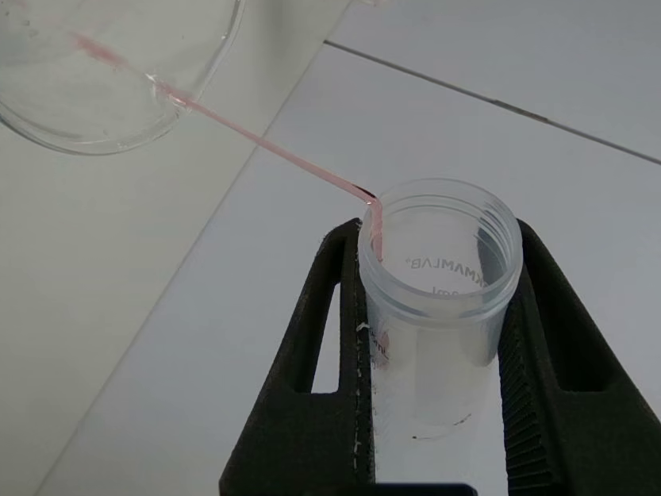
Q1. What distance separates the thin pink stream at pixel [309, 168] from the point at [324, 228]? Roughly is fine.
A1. Roughly 50 mm

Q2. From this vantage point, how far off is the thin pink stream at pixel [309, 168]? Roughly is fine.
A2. Roughly 391 mm

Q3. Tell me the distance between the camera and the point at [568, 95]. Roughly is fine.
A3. Roughly 393 mm

